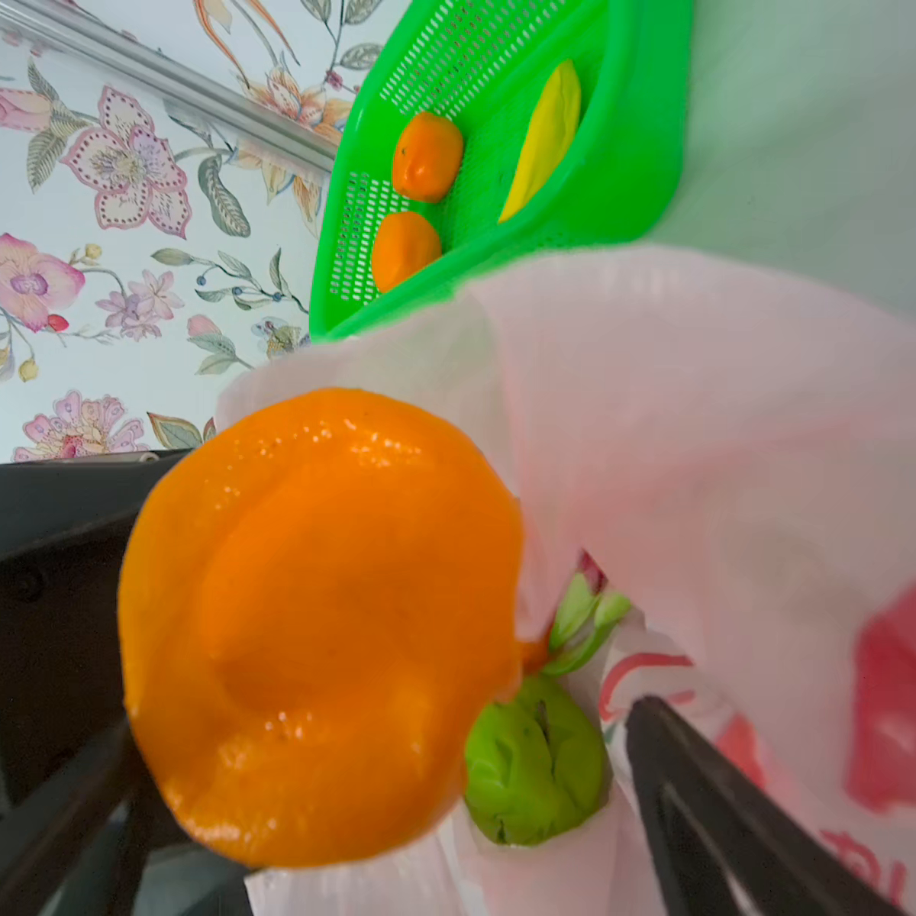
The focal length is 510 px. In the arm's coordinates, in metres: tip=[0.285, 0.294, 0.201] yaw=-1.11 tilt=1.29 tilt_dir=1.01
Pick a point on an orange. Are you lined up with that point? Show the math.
Orange: at (320, 617)
Going straight down, the gripper lands at: (854, 722)
Gap right in the picture ≈ 0.020 m, ignoring height (the point only appears left of the landing spot because of the viewpoint)
Gap up in the picture ≈ 0.013 m
Picture right, in the arm's axes = (cos(yaw), sin(yaw)) = (cos(-1.11), sin(-1.11)) = (0.445, -0.896)
Picture up, in the arm's axes = (-sin(yaw), cos(yaw)) = (0.896, 0.445)
Move = gap right · picture right + gap up · picture up = 0.020 · (0.445, -0.896) + 0.013 · (0.896, 0.445) = (0.021, -0.012) m
Target = tip + move = (0.285, 0.294) + (0.021, -0.012) = (0.306, 0.282) m
Distance to move = √(0.021² + (-0.012)²) = 0.024 m
Lined up (within 0.02 m)? 0.024 ≥ 0.02, so no
